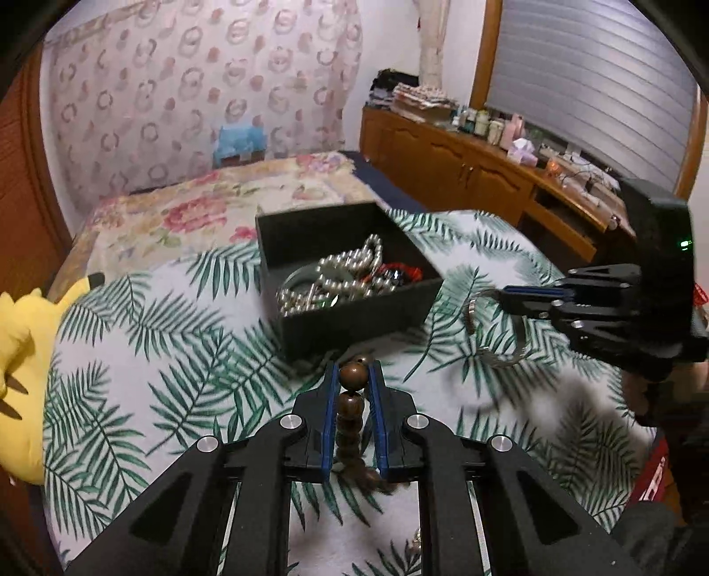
Q1. Which is nearest the camera out of the wooden sideboard at pixel (465, 169) and pixel (255, 328)?
A1. pixel (255, 328)

Q2. Distance of pixel (200, 95) from the lens? (Unit: cm)
A2. ~120 centimeters

Q3. From this vantage point, how far off is pixel (562, 459)? (Unit: cm)
A3. ~16 centimeters

Q4. Depth-wise, which is further back, pixel (496, 127) or pixel (516, 368)?
A4. pixel (496, 127)

Q5. how far between pixel (562, 459) and the wooden sideboard at pixel (465, 169)
(Unit: cm)
A5. ~147 centimeters

